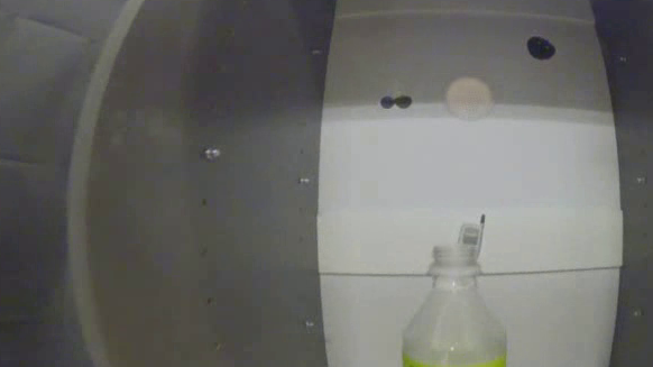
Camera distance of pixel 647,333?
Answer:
Estimated at 23.5 cm.
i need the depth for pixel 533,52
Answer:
39.8 cm or so.
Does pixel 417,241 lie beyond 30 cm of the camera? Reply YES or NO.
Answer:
YES
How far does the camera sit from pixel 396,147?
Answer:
Its depth is about 43.0 cm.
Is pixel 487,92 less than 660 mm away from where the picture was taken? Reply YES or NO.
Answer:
YES
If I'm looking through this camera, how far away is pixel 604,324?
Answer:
32.1 cm, roughly.
